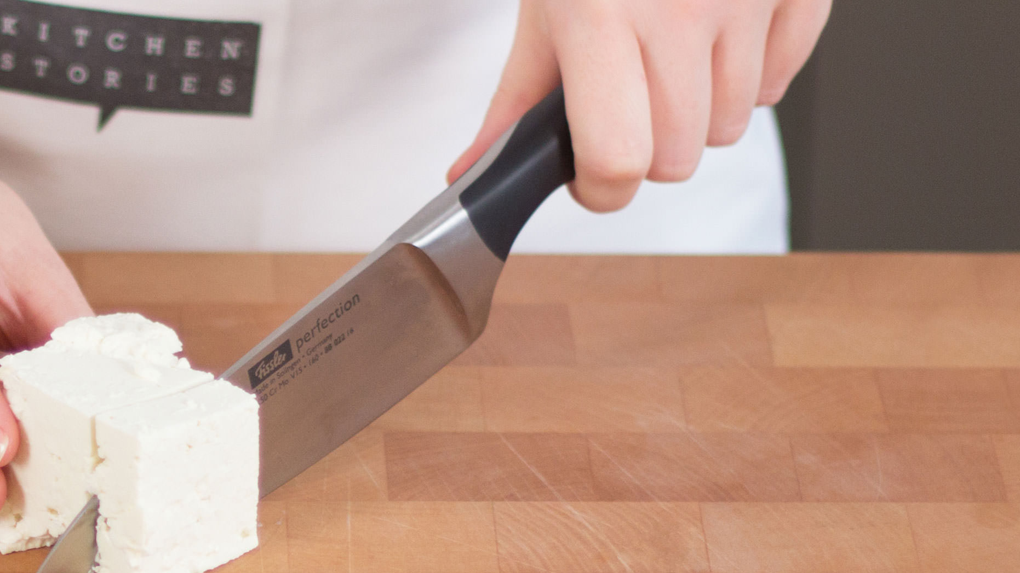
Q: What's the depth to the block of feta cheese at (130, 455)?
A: 85.7 cm
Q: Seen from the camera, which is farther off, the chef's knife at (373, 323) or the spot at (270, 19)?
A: the spot at (270, 19)
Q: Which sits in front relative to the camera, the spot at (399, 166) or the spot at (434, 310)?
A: the spot at (434, 310)
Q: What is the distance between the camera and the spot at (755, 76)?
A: 94.5 cm
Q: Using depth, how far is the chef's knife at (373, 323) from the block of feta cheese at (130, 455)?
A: 10.9 cm
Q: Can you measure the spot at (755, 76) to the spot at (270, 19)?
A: 20.6 cm
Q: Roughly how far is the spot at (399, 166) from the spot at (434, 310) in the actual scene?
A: 18.7 cm
